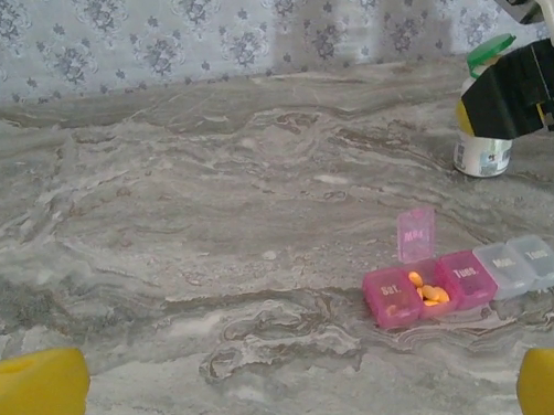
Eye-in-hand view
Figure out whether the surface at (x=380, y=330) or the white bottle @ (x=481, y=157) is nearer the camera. The surface at (x=380, y=330)
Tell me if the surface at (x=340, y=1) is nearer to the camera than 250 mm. No
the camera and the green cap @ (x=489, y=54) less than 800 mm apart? Yes
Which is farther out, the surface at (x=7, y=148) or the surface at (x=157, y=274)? The surface at (x=7, y=148)
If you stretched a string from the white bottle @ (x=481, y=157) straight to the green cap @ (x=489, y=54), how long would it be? 92 mm
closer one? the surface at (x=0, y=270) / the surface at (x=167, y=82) The surface at (x=0, y=270)
